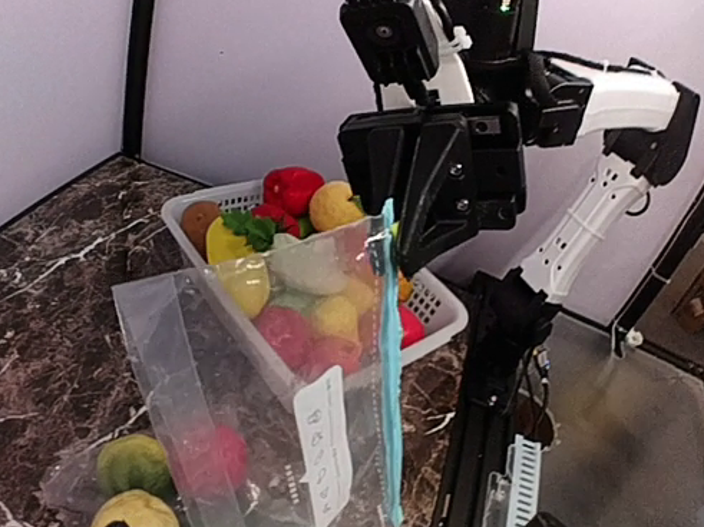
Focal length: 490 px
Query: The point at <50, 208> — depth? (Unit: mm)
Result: 685
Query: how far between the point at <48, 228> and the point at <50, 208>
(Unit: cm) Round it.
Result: 5
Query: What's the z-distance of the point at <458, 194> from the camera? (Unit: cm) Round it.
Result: 25
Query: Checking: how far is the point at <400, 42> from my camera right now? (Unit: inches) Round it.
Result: 8
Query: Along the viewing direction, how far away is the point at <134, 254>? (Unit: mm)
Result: 658
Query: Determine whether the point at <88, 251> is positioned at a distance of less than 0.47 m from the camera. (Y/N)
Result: N
